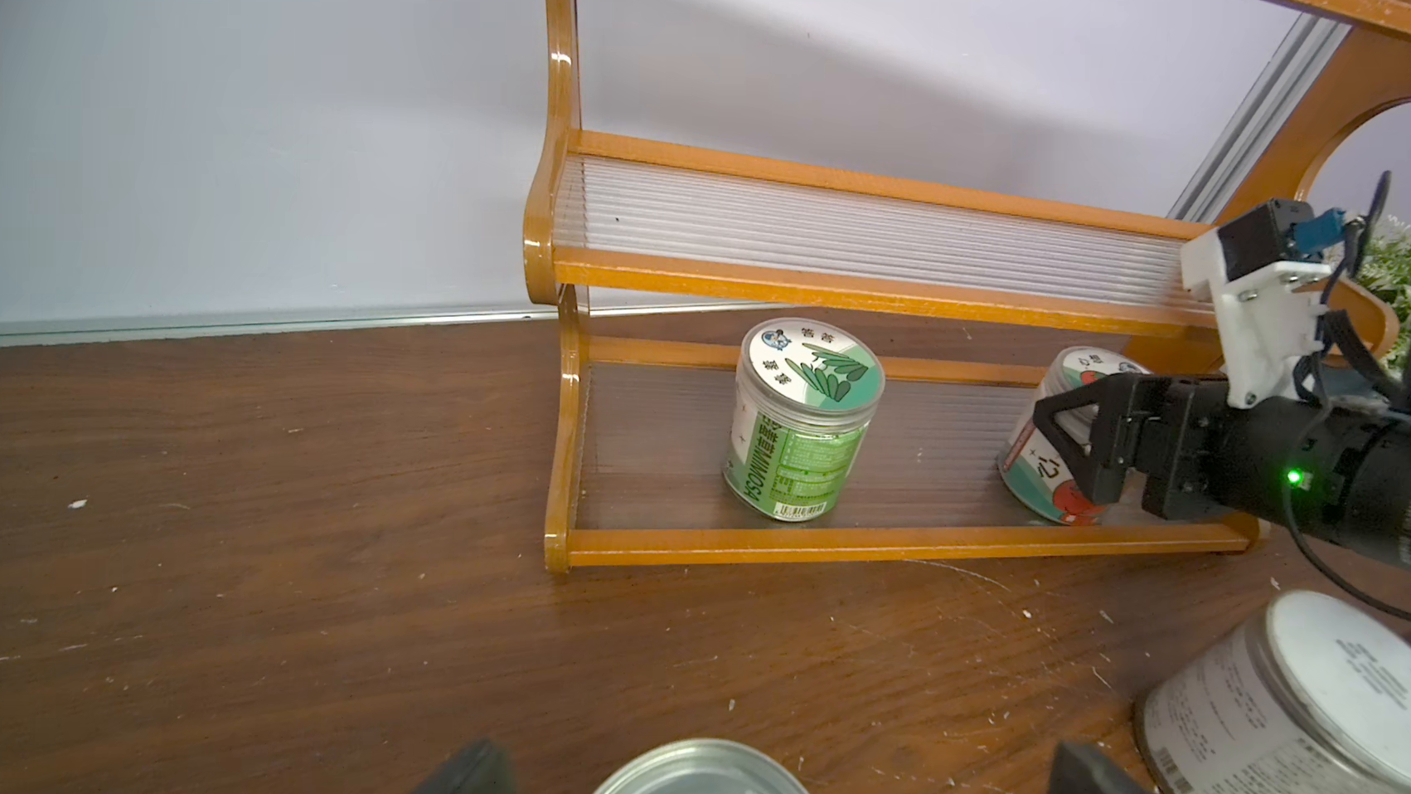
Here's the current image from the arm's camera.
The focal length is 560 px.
Question: Could you tell me the width of the tall green-label jar near column 807, row 374? In centimeters, please. A rough figure will do. Answer in JSON.
Answer: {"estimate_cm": 7}

